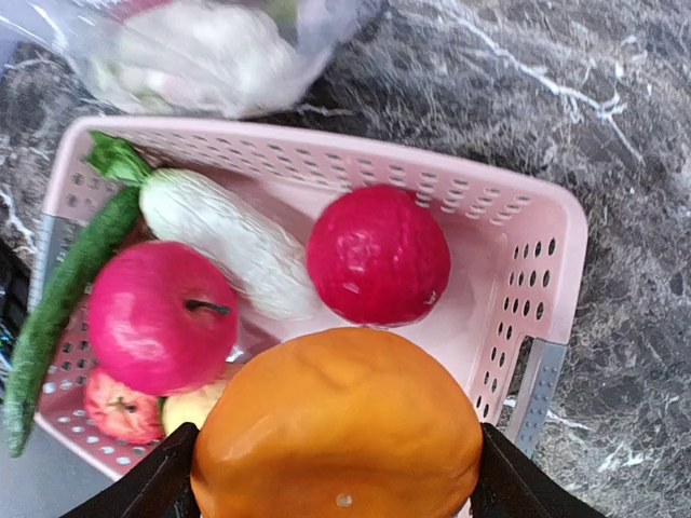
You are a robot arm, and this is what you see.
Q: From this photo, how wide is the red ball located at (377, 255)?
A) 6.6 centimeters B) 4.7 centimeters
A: A) 6.6 centimeters
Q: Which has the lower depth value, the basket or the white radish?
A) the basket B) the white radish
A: A) the basket
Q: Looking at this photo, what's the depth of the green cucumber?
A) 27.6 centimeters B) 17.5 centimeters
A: B) 17.5 centimeters
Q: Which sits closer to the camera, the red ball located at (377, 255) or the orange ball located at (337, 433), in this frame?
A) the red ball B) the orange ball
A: B) the orange ball
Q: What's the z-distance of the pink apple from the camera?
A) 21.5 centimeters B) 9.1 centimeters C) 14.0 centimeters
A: C) 14.0 centimeters
